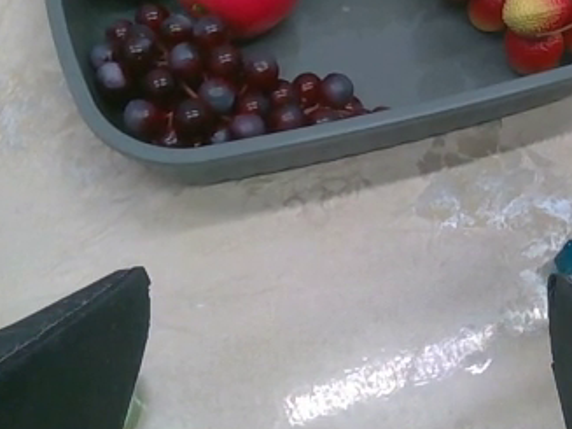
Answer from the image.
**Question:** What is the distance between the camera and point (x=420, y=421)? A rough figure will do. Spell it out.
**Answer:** Thirty-five centimetres.

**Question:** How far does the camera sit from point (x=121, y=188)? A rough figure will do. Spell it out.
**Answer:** Forty-one centimetres.

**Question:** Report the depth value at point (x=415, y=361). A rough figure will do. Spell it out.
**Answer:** Thirty-seven centimetres.

